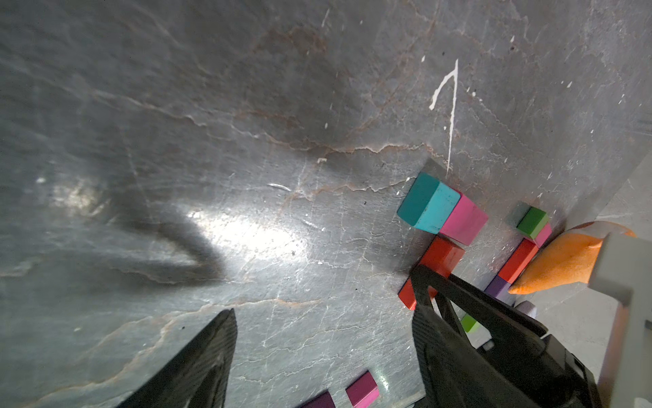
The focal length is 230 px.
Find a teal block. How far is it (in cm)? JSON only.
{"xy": [431, 200], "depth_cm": 13.2}
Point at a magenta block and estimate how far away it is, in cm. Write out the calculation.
Position in the image: (465, 223)
Edges: (455, 239), (475, 205)
Apparent size = √((475 − 455)² + (239 − 205)²) = 39 px
Real size ≈ 2.7 cm
Distance from the camera = focal length × real size / apparent size = 230 × 2.7 / 39 = 15.9 cm
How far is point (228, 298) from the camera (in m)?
0.109
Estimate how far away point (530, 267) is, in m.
0.386
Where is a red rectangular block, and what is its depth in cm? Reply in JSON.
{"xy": [524, 254], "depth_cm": 30.9}
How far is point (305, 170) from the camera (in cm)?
10.0
